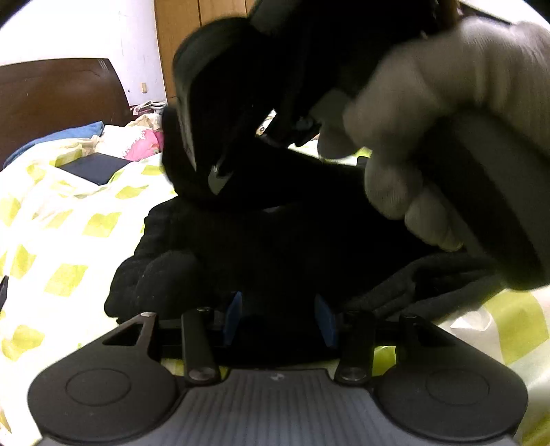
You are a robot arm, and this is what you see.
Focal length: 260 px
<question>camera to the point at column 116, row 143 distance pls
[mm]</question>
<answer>Roughly 688 mm.</answer>
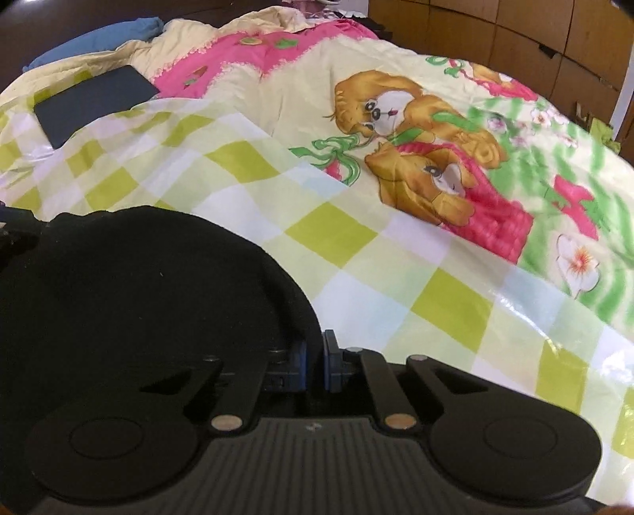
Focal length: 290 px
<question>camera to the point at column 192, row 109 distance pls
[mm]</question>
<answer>Roughly 321 mm.</answer>
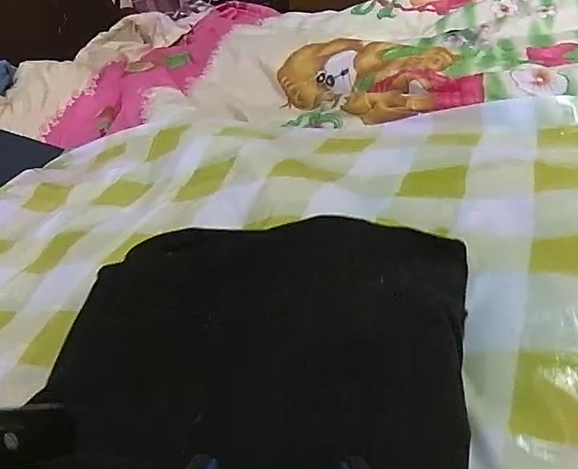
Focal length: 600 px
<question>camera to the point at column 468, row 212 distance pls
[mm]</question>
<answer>Roughly 413 mm.</answer>
